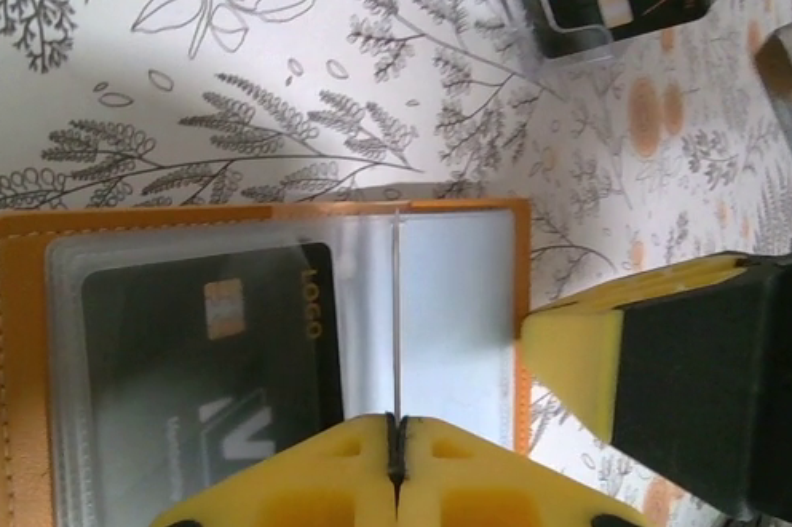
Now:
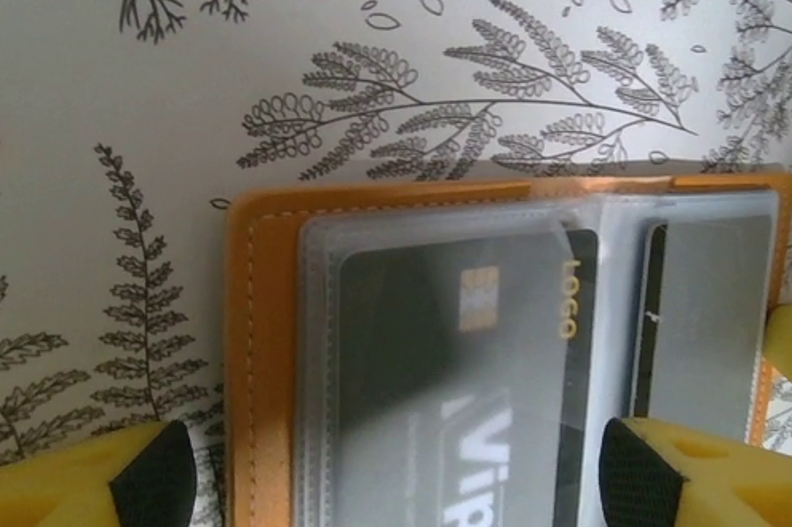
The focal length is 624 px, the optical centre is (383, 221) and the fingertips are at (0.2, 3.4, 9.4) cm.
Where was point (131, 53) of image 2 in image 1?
out of view
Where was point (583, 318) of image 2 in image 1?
[327, 320]
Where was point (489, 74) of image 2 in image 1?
[224, 137]
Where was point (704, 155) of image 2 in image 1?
[434, 188]
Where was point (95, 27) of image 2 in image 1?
out of view
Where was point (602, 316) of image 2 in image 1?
[349, 319]
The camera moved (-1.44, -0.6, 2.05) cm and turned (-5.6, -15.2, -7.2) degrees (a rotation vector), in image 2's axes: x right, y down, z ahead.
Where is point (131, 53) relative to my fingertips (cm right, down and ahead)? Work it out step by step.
Match in image 1: out of view, so can't triangulate
Estimated depth ≈ 8.4 cm
Right of the camera = (x - centre x) × depth / focal length = (131 - 383) × 8.4 / 624 = -3.4 cm
Down from the camera = (y - centre y) × depth / focal length = (53 - 221) × 8.4 / 624 = -2.3 cm
Offset = (right, down, depth) - fingertips = (-3.4, -2.3, 8.4) - (0.2, 3.4, 9.4) = (-3.6, -5.7, -1.0) cm
Is that point where the fingertips would close? no
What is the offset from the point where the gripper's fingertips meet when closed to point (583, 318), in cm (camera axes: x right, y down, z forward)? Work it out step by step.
Match in image 1: (327, 320)
Lens distortion: small
Corrected for the turn = (327, 320) rotated by (5.6, 15.2, 7.2) degrees = (485, 261)
Disparity in x = 485 - 583 = -98 px
Pixels from centre = 485 - 383 = 102 px
Depth = (focal length × move right - pixels from centre × move ahead) / disparity = (624 × (-1.44) - 102 × 2.05) / (-98) = (-898.56 - 209.1) / (-98) = -1107.66 / (-98) = 11.3 cm
Right of the camera = (x - centre x) × depth / focal length = (583 - 383) × 11.3 / 624 = 3.6 cm
Down from the camera = (y - centre y) × depth / focal length = (318 - 221) × 11.3 / 624 = 1.8 cm
Offset = (right, down, depth) - fingertips = (3.6, 1.8, 11.3) - (0.2, 3.4, 9.4) = (3.4, -1.6, 1.9) cm
Is that point where the fingertips would close? no
